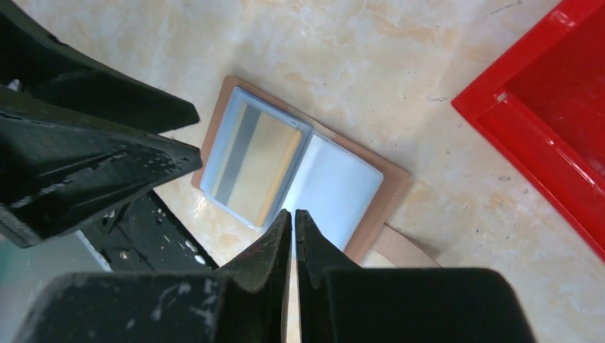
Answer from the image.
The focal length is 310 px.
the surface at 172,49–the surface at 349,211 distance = 204 mm
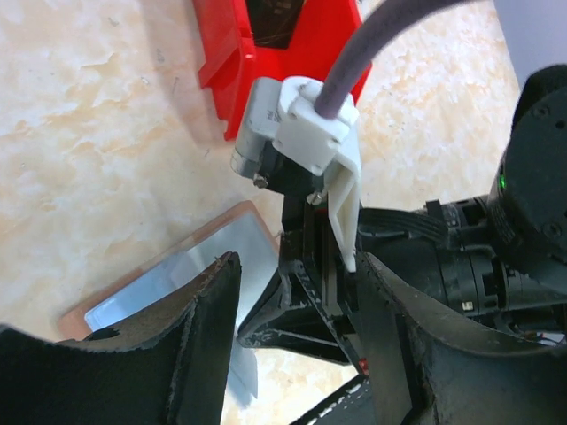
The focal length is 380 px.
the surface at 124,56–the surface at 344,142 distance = 225 mm
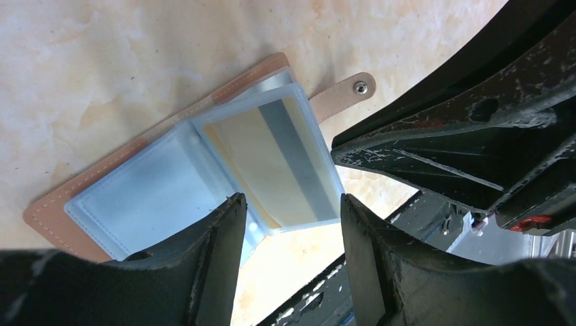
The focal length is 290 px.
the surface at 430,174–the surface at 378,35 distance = 156 mm
